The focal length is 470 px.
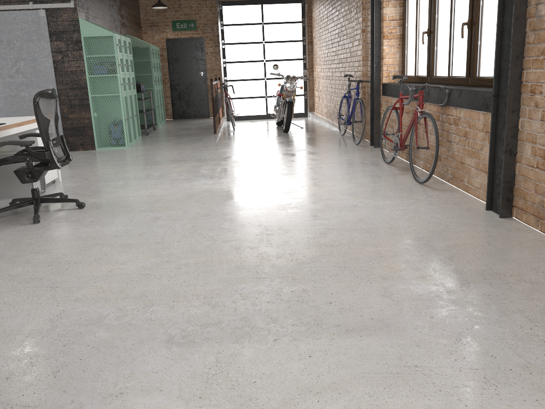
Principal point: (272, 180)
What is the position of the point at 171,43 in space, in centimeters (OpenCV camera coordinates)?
(-263, -356, 1230)

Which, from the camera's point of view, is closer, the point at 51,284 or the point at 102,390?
the point at 102,390

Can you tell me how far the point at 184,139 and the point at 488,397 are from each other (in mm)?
7578

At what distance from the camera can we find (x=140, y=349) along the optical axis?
2.03 meters

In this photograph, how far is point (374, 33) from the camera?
21.2ft

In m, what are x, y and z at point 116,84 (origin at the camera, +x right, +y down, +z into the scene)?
(-2.53, -1.56, 7.64)

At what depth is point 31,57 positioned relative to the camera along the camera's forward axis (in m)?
7.43

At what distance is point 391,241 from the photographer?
315 centimetres

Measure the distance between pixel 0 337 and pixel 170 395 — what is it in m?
0.99

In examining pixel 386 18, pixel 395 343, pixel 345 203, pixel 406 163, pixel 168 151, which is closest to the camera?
pixel 395 343

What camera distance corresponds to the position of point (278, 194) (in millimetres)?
4486

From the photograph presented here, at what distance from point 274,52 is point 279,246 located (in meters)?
10.2

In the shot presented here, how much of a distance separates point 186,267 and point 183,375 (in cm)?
108

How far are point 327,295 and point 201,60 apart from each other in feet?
35.8

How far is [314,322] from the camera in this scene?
7.18ft

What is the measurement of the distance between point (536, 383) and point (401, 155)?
14.4ft

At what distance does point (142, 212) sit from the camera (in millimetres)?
4105

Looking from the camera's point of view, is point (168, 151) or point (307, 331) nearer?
point (307, 331)

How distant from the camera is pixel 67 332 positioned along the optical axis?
86.7 inches

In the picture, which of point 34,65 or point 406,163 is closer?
point 406,163

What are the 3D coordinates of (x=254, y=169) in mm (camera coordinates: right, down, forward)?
(-215, -133, 5689)

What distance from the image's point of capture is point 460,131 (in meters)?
4.28

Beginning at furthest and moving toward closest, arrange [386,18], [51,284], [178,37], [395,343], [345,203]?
[178,37] > [386,18] > [345,203] > [51,284] > [395,343]
